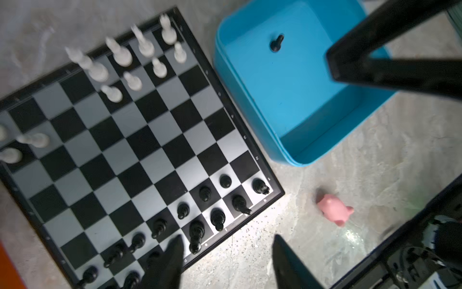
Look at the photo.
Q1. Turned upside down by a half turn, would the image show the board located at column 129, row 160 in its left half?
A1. No.

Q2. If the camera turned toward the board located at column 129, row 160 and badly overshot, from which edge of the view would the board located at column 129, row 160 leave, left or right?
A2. Right.

